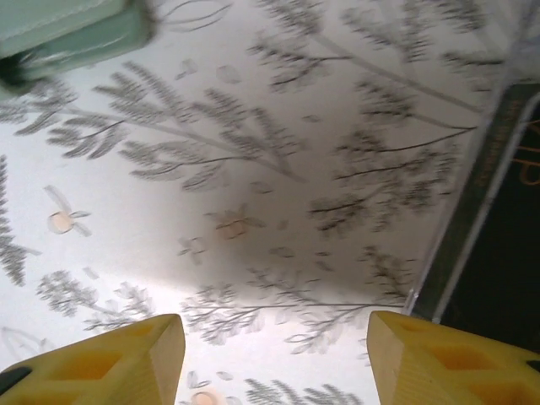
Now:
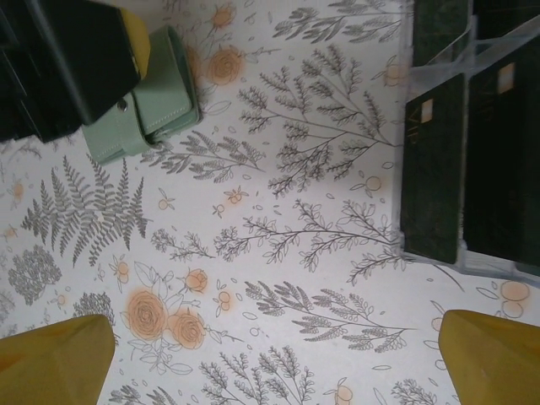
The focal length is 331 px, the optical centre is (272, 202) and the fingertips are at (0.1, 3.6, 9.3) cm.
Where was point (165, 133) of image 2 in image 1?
[54, 60]
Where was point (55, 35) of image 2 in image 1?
out of view
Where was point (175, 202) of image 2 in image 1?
[91, 220]
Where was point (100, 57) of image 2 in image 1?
out of view
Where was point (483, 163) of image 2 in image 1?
out of view
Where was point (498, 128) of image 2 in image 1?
out of view
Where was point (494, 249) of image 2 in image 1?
out of view
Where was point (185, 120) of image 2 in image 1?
[108, 34]
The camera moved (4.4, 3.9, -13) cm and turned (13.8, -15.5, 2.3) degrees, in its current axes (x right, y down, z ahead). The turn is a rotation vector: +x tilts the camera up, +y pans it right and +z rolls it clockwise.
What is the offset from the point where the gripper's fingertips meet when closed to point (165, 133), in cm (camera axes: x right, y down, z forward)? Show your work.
In image 1: (54, 60)
Lens distortion: small
Corrected for the turn = (54, 60) rotated by (-13.8, 15.5, -2.3) degrees = (171, 164)
Disparity in y = 164 - 133 = 31 px
Pixels from centre = 164 - 202 = -38 px
Depth = (focal length × move down - pixels from centre × move ahead) / disparity = (331 × 3.9 - (-38) × (-13)) / 31 = (1290.9 - 494) / 31 = 796.9 / 31 = 25.7 cm
Right of the camera = (x - centre x) × depth / focal length = (165 - 272) × 25.7 / 331 = -8.3 cm
Down from the camera = (y - centre y) × depth / focal length = (133 - 202) × 25.7 / 331 = -5.4 cm
From the fingertips = (right, down, depth) - fingertips = (-8.3, -5.4, 25.7) - (0.1, 3.6, 9.3) = (-8.4, -9.0, 16.4) cm
Between the fingers? no
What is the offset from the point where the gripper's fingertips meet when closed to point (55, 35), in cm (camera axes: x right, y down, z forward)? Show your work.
In image 1: out of view, so can't triangulate
Depth by eye ≈ 13.9 cm
Right of the camera ≈ -9.3 cm
Down from the camera ≈ -7.1 cm
From the fingertips = (right, down, depth) - fingertips = (-9.3, -7.1, 13.9) - (0.1, 3.6, 9.3) = (-9.4, -10.7, 4.6) cm
Between the fingers? no
